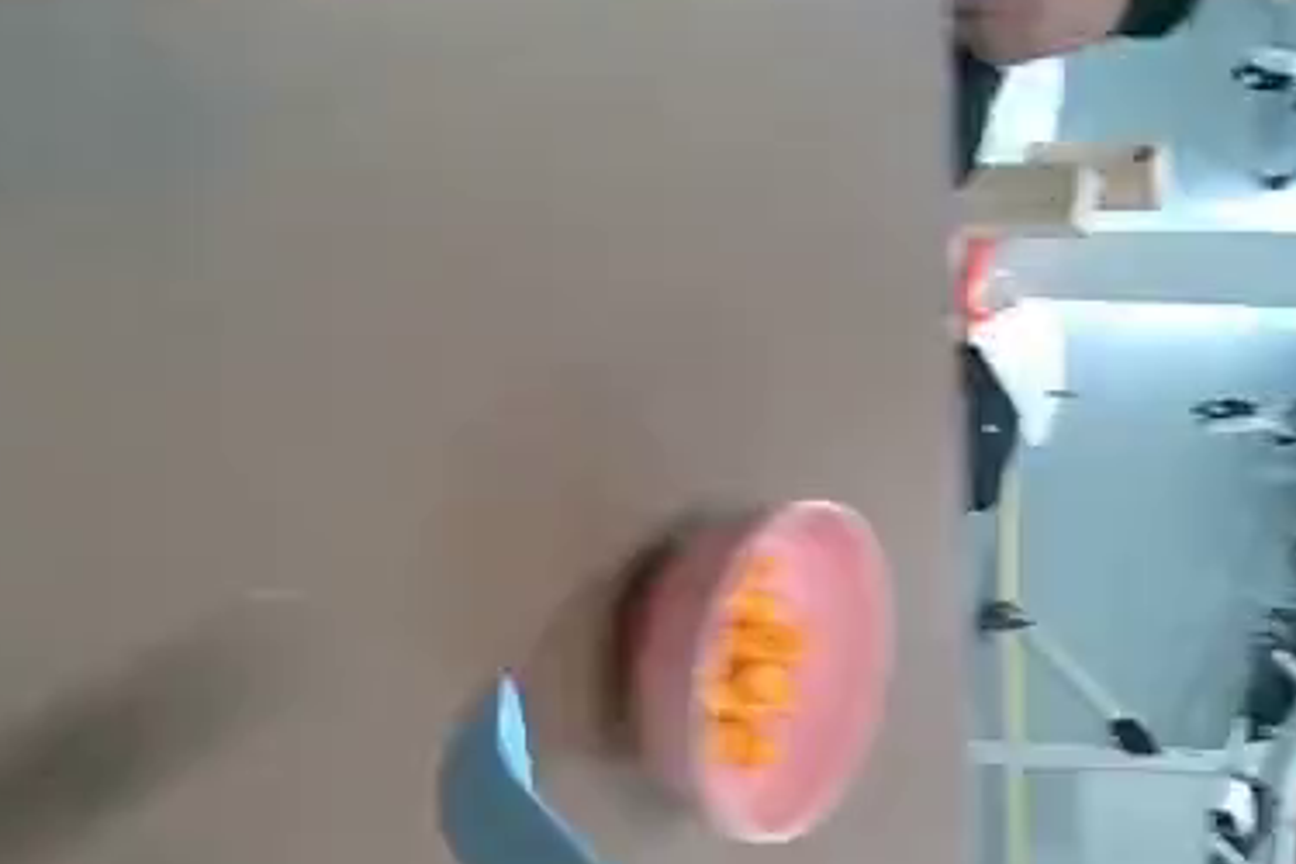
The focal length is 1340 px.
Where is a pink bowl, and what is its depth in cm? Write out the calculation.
Position in the image: (831, 568)
Opposite edges: (762, 513), (762, 841)
Size in pixels = 841 − 513 = 328 px
True size ≈ 13.0 cm
Distance = focal length × true size ÷ size in pixels = 1340 × 13.0 ÷ 328 = 53.1 cm
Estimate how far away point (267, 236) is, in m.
0.350
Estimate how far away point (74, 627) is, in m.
0.320
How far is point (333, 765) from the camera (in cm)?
39.7
